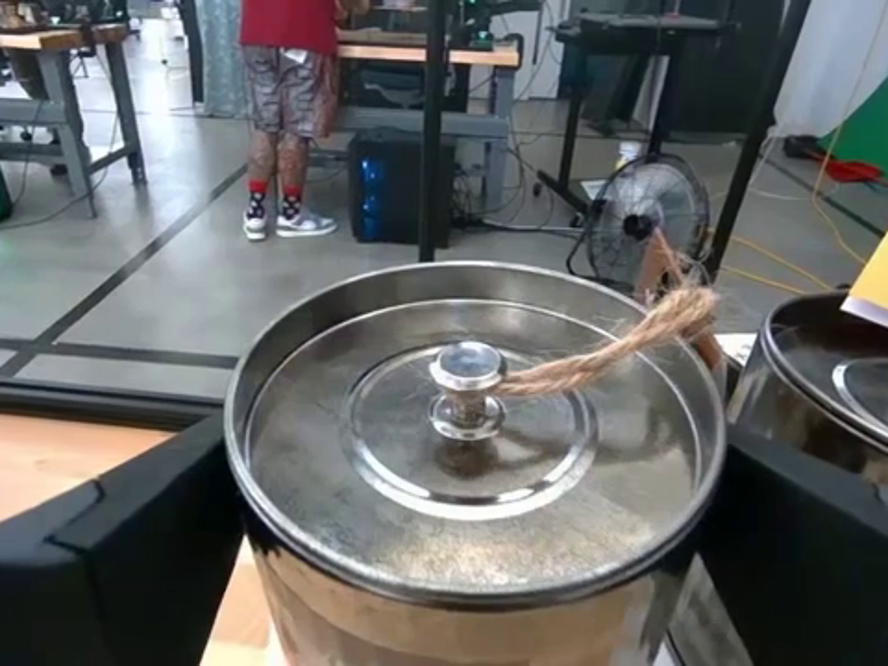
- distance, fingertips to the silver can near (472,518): 2.7 cm.
